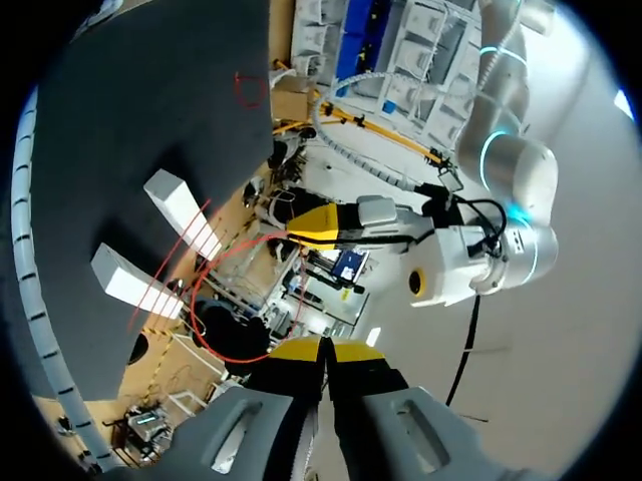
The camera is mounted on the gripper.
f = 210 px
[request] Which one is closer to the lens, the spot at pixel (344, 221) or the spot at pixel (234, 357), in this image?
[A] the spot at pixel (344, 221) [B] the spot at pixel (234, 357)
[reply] A
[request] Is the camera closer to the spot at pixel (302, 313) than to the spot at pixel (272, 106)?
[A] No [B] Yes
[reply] A
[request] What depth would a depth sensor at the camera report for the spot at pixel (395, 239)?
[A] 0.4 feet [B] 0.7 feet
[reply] B
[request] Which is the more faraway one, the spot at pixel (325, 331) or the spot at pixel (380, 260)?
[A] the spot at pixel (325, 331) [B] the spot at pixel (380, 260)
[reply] A
